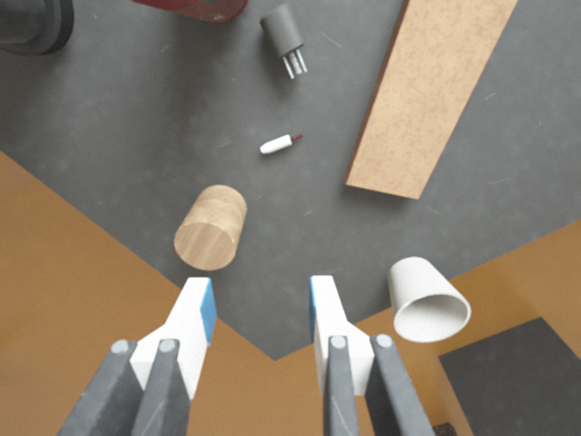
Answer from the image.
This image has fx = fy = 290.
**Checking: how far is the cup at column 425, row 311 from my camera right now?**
38.8 centimetres

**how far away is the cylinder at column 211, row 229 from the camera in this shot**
27.3 centimetres

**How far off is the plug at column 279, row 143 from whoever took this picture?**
30.2 centimetres

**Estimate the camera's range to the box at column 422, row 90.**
26.3 centimetres

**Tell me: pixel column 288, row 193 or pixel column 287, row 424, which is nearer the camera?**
pixel column 288, row 193

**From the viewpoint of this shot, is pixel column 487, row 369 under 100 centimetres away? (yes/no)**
no

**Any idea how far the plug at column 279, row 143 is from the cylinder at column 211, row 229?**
11.1 centimetres

